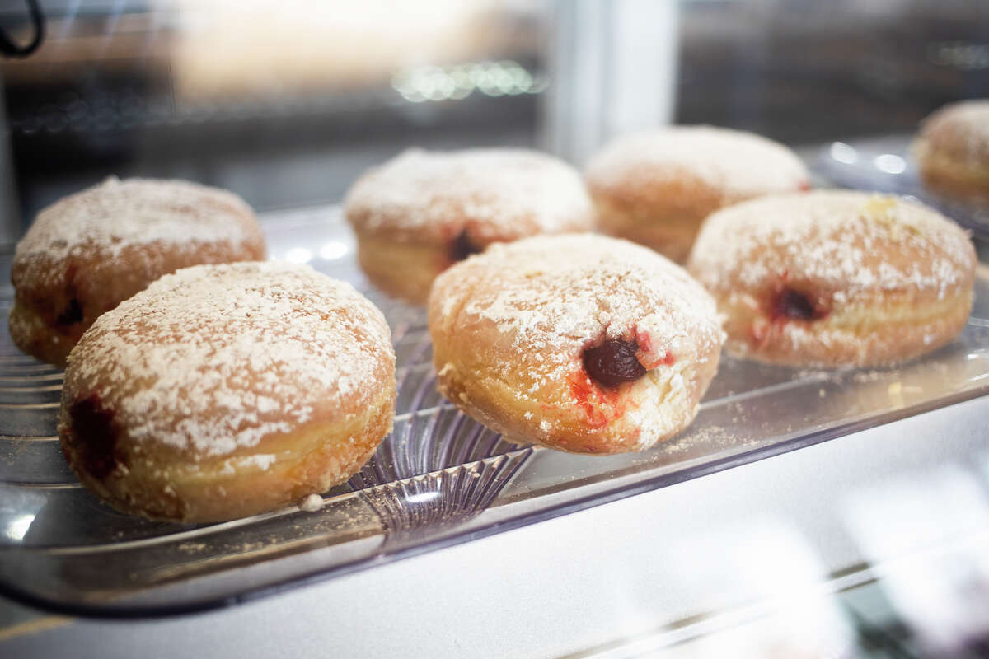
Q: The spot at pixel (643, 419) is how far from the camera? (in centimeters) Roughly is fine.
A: Looks like 31 cm.
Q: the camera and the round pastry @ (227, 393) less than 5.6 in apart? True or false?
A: False
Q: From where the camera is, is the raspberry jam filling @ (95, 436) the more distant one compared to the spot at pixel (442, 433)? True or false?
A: False
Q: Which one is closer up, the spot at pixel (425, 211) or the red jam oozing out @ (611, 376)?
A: the red jam oozing out @ (611, 376)
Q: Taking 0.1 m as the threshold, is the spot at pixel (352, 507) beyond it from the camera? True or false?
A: True
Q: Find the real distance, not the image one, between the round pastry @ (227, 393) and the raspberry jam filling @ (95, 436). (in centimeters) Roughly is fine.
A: Best guess: 4 cm.
